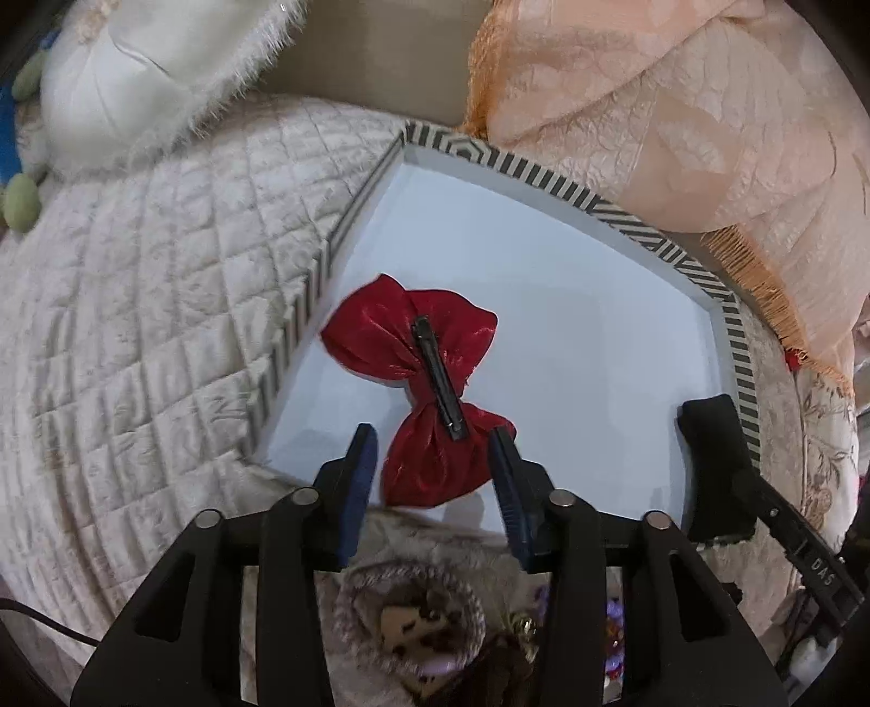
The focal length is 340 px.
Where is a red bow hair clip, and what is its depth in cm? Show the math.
Location: (418, 380)
Endpoints: (388, 275), (473, 492)
Apparent size = sqrt((473 - 388)^2 + (492 - 275)^2) = 233 px
Real size: about 10.7 cm
Distance = focal length * real size / apparent size = 340 * 10.7 / 233 = 15.6 cm
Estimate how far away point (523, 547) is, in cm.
6.8
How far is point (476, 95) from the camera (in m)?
0.225
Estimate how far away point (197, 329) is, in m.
0.147
